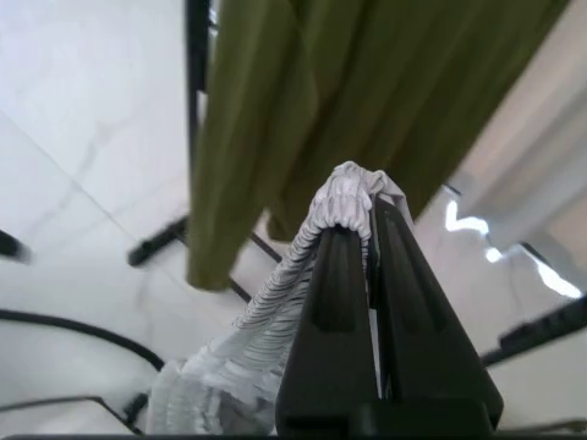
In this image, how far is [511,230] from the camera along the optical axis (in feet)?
4.00

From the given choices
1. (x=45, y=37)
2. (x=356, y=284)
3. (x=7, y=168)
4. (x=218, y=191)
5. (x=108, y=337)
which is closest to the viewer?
(x=356, y=284)

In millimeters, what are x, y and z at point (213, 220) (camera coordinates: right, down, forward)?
(-103, 0, 528)

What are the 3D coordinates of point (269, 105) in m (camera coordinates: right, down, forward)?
(-0.024, -0.120, 0.417)

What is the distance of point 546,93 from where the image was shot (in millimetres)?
982

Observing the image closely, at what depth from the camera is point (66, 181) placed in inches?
44.27

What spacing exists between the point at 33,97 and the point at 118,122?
25.5 centimetres

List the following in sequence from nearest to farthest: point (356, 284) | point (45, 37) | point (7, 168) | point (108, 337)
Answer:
point (356, 284), point (108, 337), point (7, 168), point (45, 37)

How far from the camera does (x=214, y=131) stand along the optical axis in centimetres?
43.6

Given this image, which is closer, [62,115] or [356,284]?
[356,284]

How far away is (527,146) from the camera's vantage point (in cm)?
104.1

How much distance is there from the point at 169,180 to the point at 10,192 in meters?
0.39

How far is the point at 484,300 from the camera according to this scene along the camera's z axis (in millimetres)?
1182

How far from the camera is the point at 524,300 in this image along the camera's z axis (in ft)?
3.96

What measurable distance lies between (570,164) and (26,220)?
1.42 m

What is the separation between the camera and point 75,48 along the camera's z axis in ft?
4.62

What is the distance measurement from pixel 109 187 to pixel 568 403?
4.688 ft

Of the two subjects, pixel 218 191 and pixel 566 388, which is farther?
pixel 566 388

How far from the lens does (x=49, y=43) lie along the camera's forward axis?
4.575 feet

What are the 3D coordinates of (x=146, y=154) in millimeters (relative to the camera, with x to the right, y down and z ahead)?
(-436, -196, 1223)

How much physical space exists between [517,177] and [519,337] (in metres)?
0.72

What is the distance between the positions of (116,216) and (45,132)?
14.26 inches
